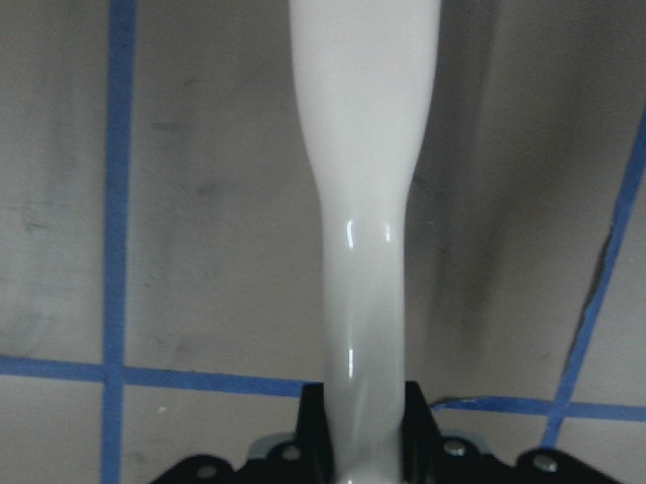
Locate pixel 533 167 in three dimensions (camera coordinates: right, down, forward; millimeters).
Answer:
(97, -34, 222)

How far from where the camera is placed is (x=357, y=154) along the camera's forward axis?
119 mm

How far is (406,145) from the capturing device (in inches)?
4.80

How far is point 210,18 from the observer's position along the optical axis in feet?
0.617

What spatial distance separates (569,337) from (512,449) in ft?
0.242

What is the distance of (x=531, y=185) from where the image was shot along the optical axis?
224 millimetres

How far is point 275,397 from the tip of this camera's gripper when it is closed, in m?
0.090

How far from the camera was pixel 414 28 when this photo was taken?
0.375 ft

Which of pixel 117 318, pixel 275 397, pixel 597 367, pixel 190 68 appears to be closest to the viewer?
pixel 190 68

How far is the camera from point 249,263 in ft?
0.709

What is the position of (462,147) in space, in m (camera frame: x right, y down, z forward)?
(0.062, -0.042, 0.215)

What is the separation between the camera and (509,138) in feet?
0.711

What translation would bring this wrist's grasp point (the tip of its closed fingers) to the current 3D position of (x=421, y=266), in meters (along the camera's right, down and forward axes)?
(0.034, -0.046, 0.069)

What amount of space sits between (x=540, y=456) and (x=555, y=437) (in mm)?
192

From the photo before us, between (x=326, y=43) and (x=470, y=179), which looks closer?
(x=326, y=43)

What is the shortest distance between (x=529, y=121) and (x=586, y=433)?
0.609 feet

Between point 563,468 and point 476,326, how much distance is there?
14.3 cm

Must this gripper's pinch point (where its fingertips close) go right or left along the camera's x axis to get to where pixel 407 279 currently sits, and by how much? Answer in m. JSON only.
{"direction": "right", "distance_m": 0.028}

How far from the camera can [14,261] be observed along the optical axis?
0.205 meters

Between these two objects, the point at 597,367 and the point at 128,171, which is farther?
the point at 597,367

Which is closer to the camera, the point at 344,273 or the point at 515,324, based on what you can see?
the point at 344,273

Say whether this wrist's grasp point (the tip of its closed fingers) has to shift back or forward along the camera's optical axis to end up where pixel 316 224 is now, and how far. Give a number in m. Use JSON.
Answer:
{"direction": "forward", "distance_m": 0.054}

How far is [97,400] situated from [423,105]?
0.208 metres

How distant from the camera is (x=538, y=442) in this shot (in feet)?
0.880

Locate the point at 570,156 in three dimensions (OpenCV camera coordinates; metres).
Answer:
(0.116, -0.039, 0.223)

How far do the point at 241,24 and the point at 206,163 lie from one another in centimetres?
5.9

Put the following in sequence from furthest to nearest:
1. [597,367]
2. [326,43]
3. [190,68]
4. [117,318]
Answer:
[597,367], [117,318], [190,68], [326,43]
